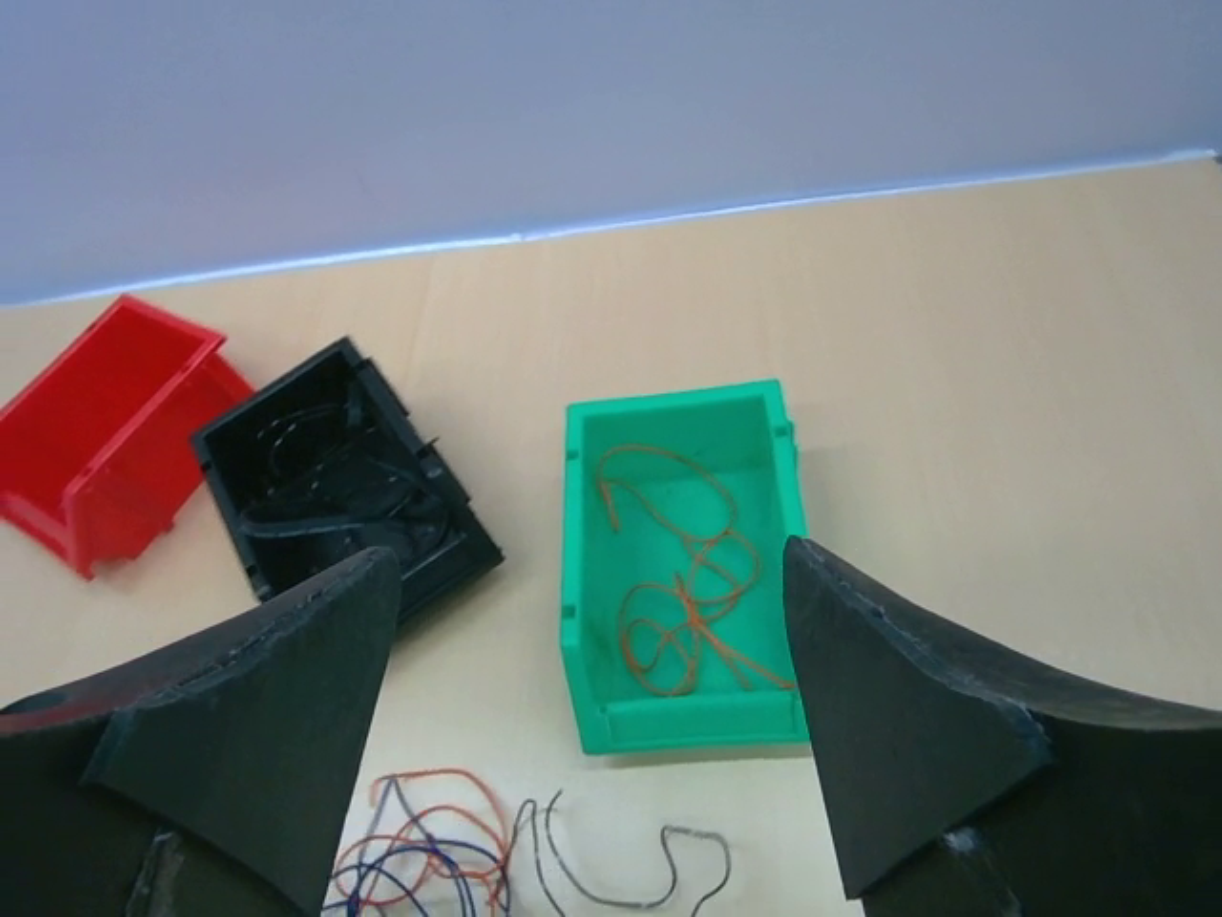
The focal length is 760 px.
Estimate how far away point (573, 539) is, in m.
0.381
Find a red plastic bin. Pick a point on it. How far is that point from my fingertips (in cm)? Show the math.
Where the fingertips would meet: pixel (588, 561), depth ≈ 14.9 cm
Red plastic bin: pixel (100, 469), depth ≈ 47.1 cm
Ahead = object depth - fingertip depth = 47.1 - 14.9 = 32.2 cm
Right of the fingertips ≈ -31.9 cm
Down from the fingertips ≈ -1.6 cm
Distance = sqrt(ahead^2 + right^2 + down^2) = sqrt(32.2^2 + (-31.9)^2 + (-1.6)^2) = 45.4 cm
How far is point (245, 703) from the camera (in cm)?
8.8
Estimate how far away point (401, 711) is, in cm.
43.1
